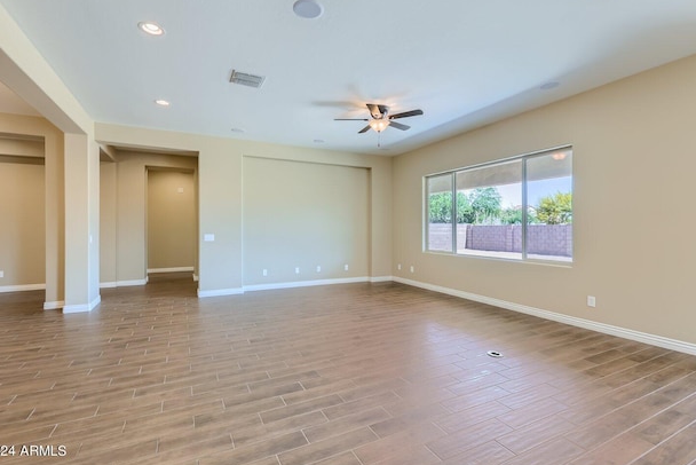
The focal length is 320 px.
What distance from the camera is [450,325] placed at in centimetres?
432

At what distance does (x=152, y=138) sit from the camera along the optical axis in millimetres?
5621

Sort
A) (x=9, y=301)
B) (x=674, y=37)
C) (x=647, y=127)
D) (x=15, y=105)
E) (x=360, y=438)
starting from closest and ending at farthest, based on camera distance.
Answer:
(x=360, y=438) → (x=674, y=37) → (x=647, y=127) → (x=15, y=105) → (x=9, y=301)

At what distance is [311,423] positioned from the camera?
2182 millimetres

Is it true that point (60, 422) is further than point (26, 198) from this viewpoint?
No

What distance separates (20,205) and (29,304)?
8.09 feet

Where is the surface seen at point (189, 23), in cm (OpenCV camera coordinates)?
(-132, -174, 266)

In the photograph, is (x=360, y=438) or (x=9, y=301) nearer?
(x=360, y=438)

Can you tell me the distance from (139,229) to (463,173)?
7.11 meters

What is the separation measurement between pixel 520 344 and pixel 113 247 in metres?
7.79

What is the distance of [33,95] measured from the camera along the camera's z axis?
3348 mm

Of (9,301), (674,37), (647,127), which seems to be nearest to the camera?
(674,37)

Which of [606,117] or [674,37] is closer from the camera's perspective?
[674,37]

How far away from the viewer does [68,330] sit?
13.3 feet

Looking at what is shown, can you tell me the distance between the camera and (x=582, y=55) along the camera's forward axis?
322 centimetres

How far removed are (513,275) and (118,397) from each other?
16.8 feet

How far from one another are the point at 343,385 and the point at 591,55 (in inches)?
156

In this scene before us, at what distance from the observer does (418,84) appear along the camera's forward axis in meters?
3.83

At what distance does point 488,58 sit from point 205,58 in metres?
2.87

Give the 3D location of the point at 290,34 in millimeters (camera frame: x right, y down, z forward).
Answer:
(-510, -1745, 2828)

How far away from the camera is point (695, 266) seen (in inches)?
128

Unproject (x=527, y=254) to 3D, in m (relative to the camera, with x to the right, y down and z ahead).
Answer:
(2.77, 0.34, 4.99)

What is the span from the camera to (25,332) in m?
3.96
